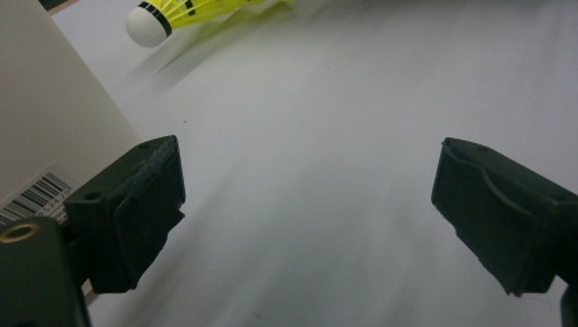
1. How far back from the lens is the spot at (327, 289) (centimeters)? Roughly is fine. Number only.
11
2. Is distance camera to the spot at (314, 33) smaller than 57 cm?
Yes.
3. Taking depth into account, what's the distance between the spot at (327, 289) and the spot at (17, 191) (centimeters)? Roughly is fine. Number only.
11
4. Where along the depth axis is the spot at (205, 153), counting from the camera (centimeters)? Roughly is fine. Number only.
17
